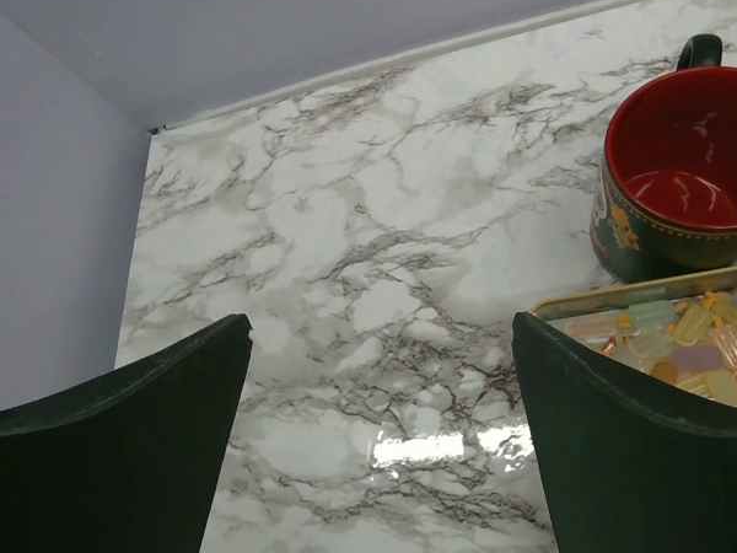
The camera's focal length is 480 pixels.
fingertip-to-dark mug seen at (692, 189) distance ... 28 centimetres
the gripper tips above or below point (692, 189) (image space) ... below
